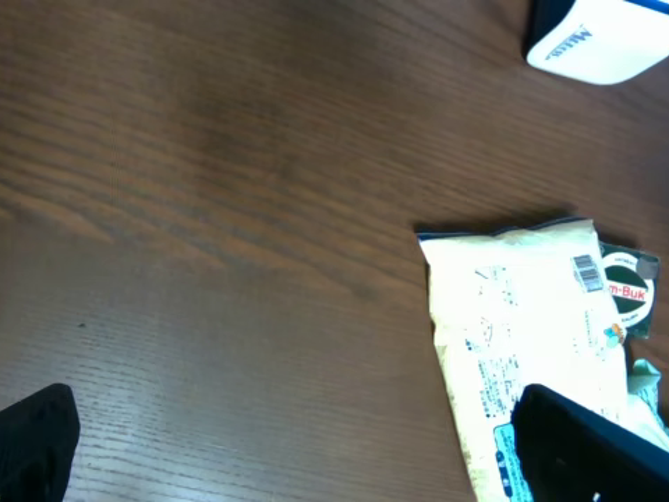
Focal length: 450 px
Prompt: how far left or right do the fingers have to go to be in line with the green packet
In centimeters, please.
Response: 25.1 cm to the right to line up with the green packet.

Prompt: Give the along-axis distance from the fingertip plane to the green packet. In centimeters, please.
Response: 22.4 cm or so.

